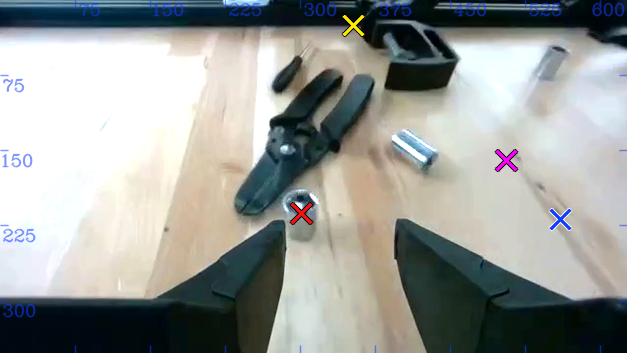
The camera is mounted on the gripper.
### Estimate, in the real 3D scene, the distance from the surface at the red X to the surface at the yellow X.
11.3in

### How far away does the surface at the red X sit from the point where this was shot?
6.1in

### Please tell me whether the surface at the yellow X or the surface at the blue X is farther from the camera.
the surface at the yellow X

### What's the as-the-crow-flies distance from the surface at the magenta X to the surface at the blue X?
2.0in

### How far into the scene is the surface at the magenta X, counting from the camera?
8.3in

